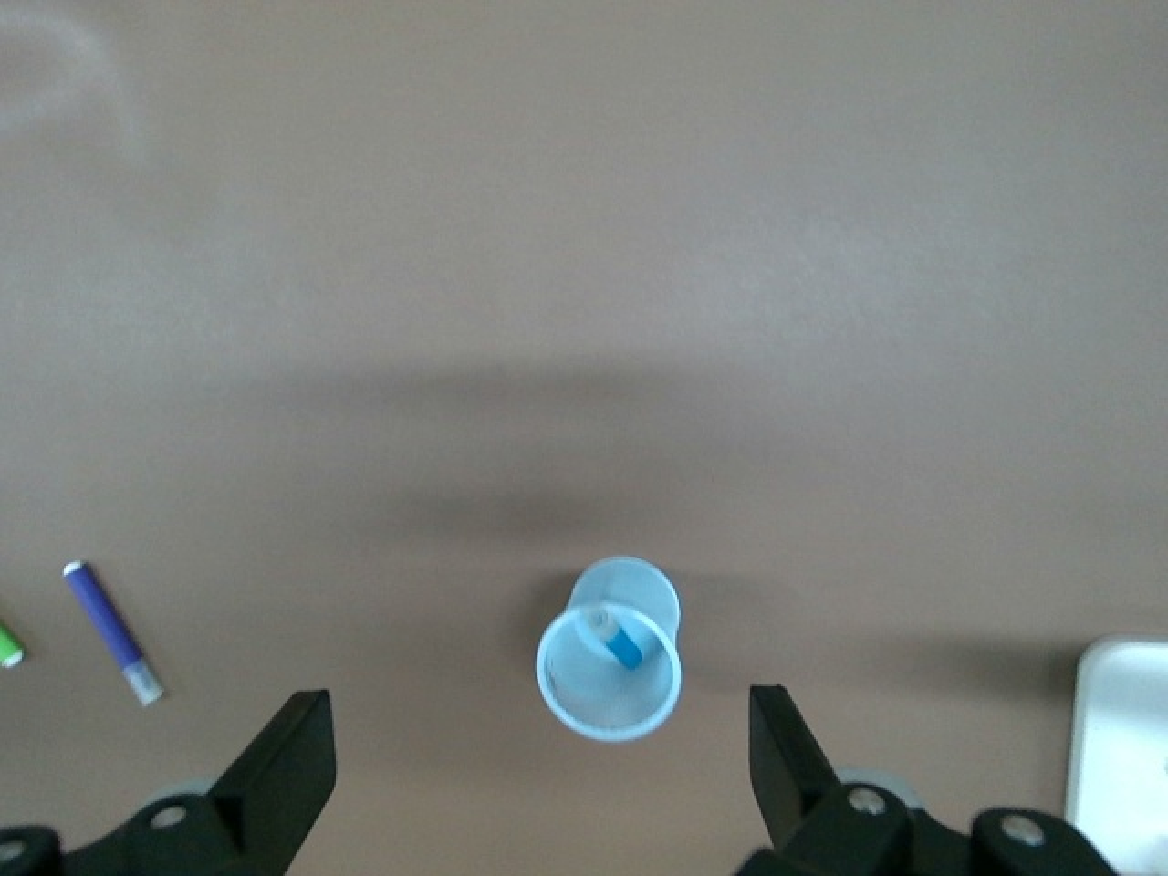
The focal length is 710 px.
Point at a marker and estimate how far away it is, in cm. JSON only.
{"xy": [79, 573], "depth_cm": 58.4}
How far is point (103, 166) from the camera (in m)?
0.529
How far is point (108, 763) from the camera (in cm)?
61.6
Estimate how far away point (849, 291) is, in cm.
46.5
